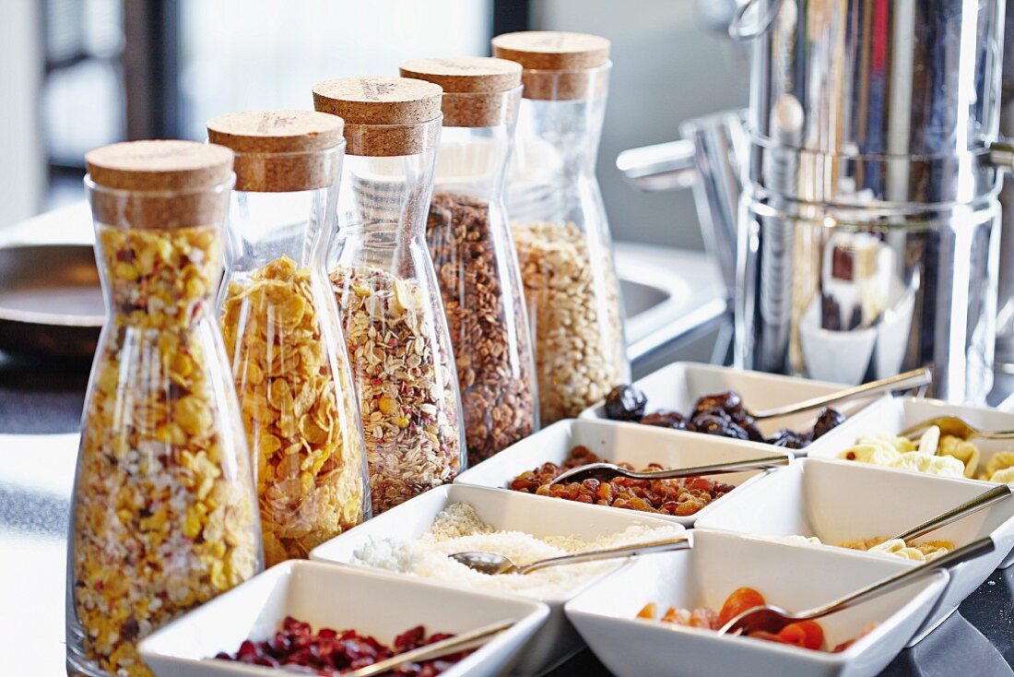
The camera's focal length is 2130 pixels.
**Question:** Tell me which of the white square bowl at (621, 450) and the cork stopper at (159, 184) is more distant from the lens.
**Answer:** the white square bowl

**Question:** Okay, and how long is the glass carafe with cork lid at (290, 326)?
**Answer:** 22.8 cm

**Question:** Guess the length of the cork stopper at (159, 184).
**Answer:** 6.3 cm

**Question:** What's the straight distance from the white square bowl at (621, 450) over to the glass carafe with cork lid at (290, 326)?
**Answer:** 32.0 cm

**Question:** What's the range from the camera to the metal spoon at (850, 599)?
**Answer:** 108.8 cm

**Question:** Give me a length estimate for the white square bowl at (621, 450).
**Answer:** 21.0 cm

